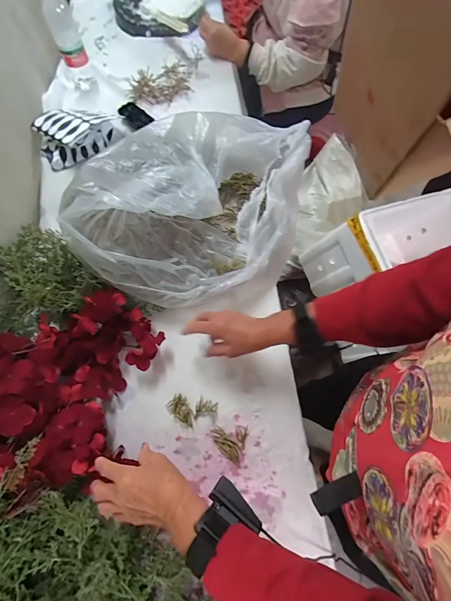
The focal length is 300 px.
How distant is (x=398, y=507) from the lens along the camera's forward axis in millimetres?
269

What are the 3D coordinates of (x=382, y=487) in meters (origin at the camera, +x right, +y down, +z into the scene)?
(0.158, 0.189, 0.304)

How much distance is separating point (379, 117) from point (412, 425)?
459 millimetres

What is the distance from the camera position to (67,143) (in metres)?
0.677

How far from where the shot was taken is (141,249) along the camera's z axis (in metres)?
0.557

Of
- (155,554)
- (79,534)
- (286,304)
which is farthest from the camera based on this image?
(286,304)

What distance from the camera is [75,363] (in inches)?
20.84

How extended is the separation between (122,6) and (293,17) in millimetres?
546

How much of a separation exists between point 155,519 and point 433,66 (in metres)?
0.581

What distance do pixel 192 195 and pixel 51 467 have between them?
499 millimetres

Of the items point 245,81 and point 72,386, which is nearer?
point 72,386

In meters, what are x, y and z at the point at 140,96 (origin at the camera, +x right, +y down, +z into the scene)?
(-0.227, -0.550, 0.810)

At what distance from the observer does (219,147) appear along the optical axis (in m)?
0.648

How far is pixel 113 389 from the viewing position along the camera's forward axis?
0.540 m

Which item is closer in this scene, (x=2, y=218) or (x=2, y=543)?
(x=2, y=543)

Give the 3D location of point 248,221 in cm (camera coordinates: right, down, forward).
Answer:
(4.8, -16.6, 63.2)

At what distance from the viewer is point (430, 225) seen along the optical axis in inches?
41.00

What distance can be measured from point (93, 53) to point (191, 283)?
0.847 metres

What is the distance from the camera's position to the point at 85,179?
51.0cm

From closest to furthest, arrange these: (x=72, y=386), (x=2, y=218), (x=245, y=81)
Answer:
(x=72, y=386) < (x=2, y=218) < (x=245, y=81)

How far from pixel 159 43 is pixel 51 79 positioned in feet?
1.101

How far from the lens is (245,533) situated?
334mm
